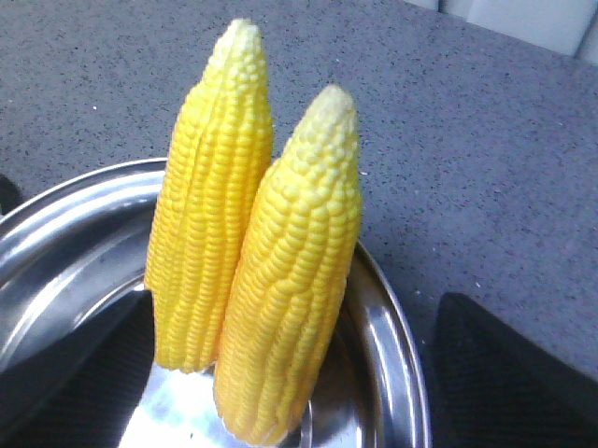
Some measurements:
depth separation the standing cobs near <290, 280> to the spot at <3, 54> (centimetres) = 34.3
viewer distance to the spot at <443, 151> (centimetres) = 39.2
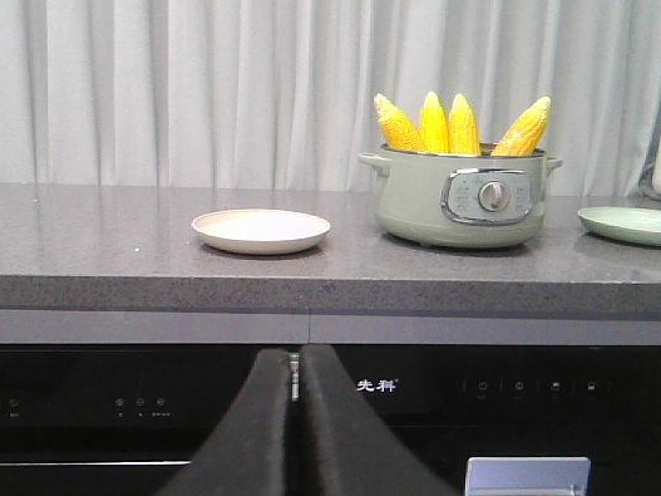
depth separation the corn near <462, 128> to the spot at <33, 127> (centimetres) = 28.1
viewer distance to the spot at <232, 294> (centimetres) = 72.5
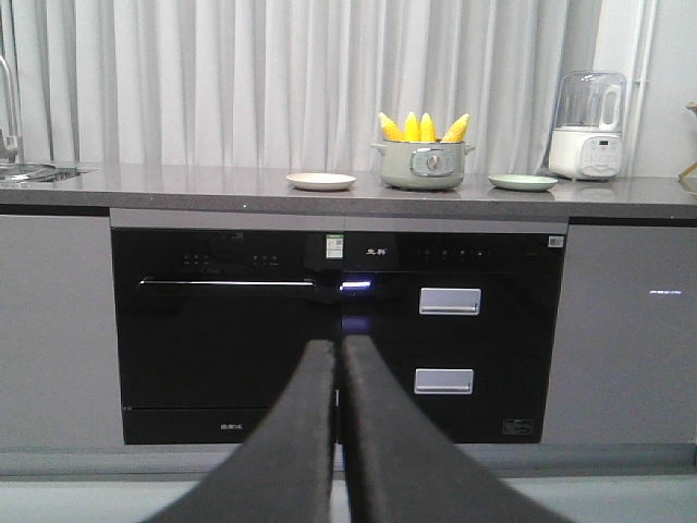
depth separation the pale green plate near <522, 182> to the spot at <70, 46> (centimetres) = 30.1
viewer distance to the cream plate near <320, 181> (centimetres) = 156.6
